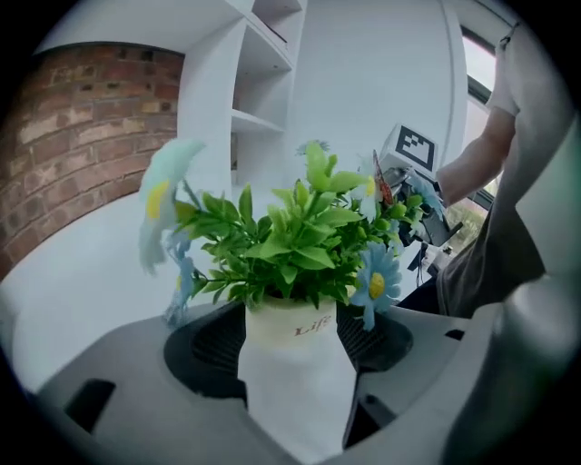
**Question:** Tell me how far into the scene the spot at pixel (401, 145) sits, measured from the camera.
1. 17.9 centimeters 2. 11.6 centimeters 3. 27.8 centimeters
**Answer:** 2.

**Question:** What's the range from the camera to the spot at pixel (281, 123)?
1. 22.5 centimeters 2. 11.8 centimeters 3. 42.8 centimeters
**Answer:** 3.

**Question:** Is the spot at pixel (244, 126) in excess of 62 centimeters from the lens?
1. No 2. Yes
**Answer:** 1.

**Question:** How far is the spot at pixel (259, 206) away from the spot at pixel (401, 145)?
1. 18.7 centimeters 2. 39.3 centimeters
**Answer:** 2.

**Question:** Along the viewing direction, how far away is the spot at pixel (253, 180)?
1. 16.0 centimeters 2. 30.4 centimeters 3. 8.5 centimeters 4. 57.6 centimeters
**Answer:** 4.

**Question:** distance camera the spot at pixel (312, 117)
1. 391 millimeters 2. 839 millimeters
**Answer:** 1.

